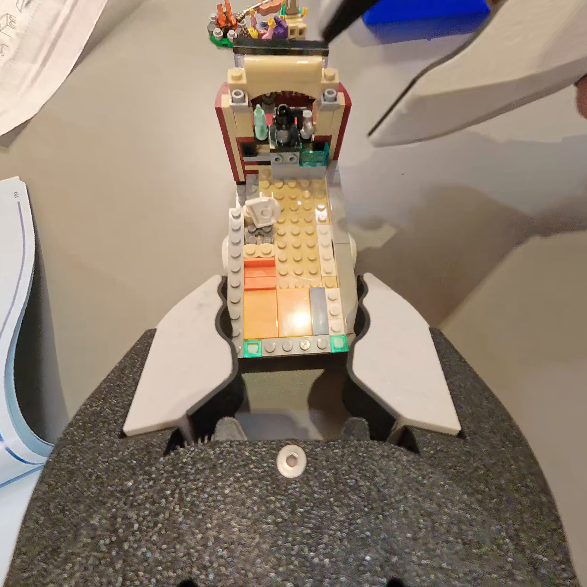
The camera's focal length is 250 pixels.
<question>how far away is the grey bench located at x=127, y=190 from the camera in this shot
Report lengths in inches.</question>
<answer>6.5 in.</answer>
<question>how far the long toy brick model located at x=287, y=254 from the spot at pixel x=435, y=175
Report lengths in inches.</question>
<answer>5.7 in.</answer>
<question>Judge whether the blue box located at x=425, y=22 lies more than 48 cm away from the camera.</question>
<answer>No.</answer>
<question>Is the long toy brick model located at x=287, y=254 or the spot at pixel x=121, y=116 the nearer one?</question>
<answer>The long toy brick model located at x=287, y=254.</answer>
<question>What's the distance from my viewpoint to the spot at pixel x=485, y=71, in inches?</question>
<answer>2.7 in.</answer>
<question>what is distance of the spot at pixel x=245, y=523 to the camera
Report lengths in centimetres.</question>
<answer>4.2 cm.</answer>
